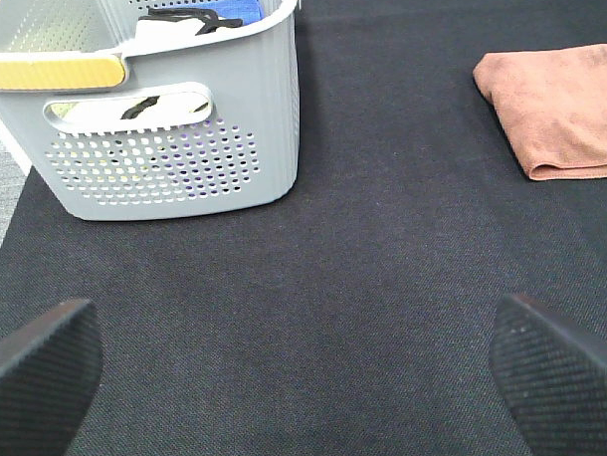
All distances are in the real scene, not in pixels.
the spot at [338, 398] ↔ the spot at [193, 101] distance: 29.1 cm
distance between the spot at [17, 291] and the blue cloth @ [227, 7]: 41.0 cm
